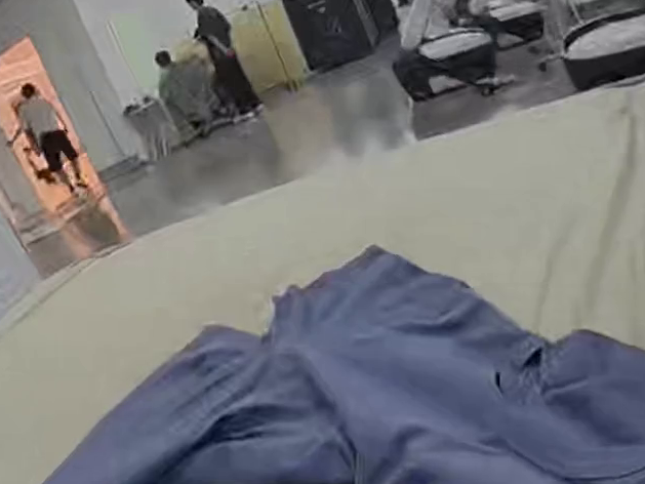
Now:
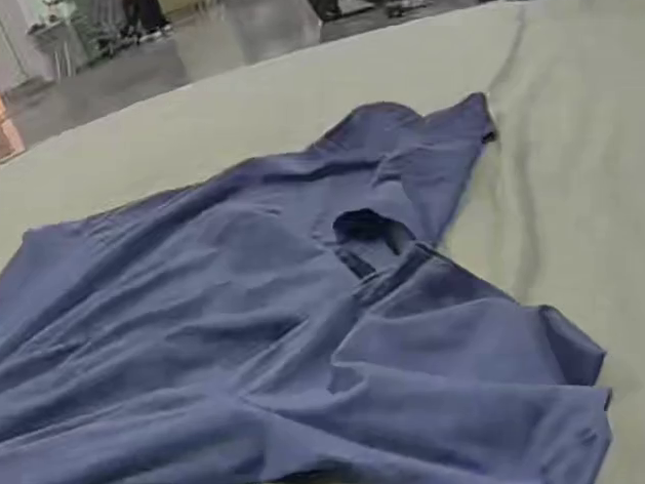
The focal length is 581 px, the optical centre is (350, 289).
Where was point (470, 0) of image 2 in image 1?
[563, 79]
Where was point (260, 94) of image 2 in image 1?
[367, 197]
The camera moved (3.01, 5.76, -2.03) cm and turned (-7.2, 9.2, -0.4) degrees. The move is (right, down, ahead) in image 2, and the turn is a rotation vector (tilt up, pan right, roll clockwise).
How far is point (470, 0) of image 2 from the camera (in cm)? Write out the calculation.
Same point in image 1: (563, 79)
Lens distortion: too large to triangulate
Estimated depth ≈ 321.1 cm
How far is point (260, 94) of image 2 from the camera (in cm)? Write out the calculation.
Same point in image 1: (367, 197)
Lens distortion: too large to triangulate
Estimated depth ≈ 93.0 cm
